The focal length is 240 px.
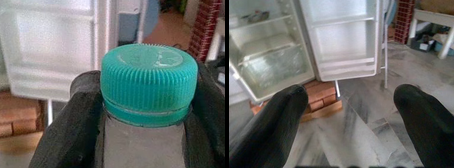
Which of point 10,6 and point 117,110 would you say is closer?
point 117,110

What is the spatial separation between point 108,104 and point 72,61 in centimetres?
82.1

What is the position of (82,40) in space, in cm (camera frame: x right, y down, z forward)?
(-10.4, -15.1, 81.9)

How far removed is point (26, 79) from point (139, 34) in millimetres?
469

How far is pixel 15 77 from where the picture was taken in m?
0.866

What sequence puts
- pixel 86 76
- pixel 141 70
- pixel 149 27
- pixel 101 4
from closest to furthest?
pixel 141 70
pixel 86 76
pixel 101 4
pixel 149 27

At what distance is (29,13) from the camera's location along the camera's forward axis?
2.470 ft

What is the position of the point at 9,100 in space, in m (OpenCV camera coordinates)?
(-0.426, 0.064, 1.010)

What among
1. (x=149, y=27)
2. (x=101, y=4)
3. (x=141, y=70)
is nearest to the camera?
(x=141, y=70)

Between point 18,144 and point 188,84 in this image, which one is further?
point 18,144

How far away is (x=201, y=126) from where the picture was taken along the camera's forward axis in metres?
0.064

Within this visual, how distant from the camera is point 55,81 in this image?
85.1cm

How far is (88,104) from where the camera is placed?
69mm

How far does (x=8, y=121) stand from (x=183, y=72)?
1026 mm

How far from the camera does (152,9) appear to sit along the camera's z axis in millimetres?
912

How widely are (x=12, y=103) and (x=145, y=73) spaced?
3.353 ft

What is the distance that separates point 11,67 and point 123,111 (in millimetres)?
860

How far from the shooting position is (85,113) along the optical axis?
0.215 ft

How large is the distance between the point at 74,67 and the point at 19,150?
1.431 feet

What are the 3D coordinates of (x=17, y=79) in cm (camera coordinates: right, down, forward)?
(-34.2, -1.9, 86.9)

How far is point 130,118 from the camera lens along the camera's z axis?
0.071 meters

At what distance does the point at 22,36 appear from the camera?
845mm

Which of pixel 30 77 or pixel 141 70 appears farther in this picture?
pixel 30 77
